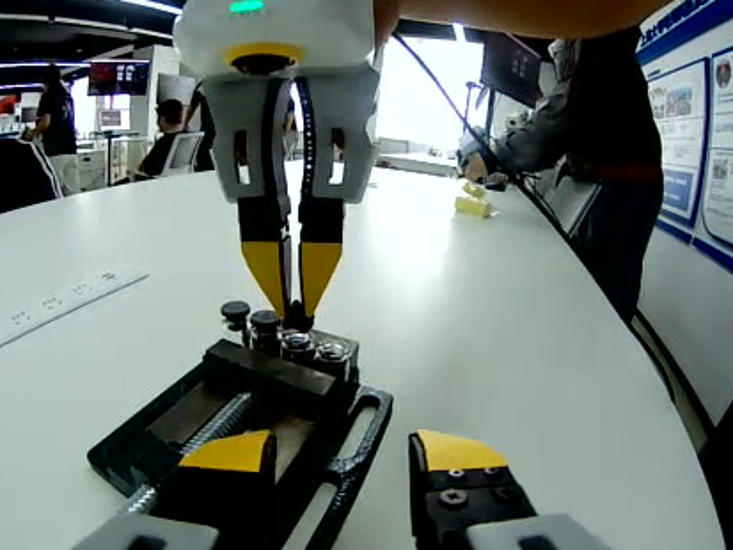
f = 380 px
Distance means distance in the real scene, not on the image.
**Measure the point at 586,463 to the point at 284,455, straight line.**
The estimated distance from the point at 284,455 to the point at 586,463 is 19.2 cm.

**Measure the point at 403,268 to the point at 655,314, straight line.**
The estimated distance from the point at 655,314 to the point at 403,268 is 246.9 cm.

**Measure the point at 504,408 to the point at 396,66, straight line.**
The estimated distance from the point at 396,66 to the point at 504,408 is 536.5 cm.

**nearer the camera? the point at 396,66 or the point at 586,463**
Depth-wise, of the point at 396,66 and the point at 586,463, the nearer is the point at 586,463.

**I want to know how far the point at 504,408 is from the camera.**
In this image, the depth of the point at 504,408 is roughly 24.8 cm.

